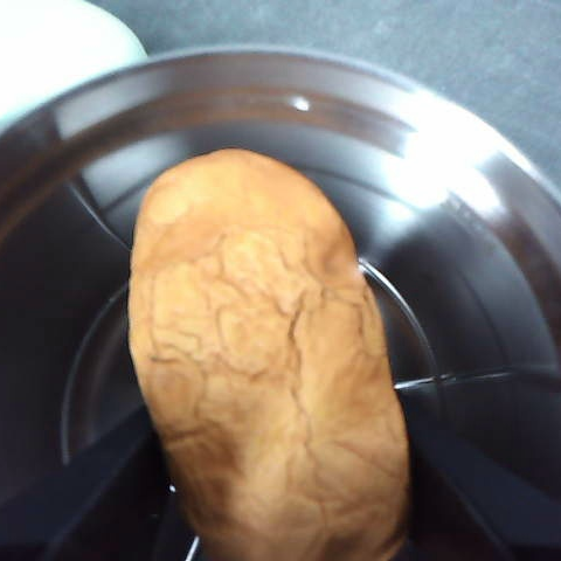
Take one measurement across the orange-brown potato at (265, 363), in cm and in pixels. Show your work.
True span: about 5.0 cm
Endpoints: (142, 391), (384, 337)
Span in pixels = sqrt((384 - 142)^2 + (391 - 337)^2) = 248 px
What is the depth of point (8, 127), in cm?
12.2
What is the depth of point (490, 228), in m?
0.121
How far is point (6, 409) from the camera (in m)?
0.133
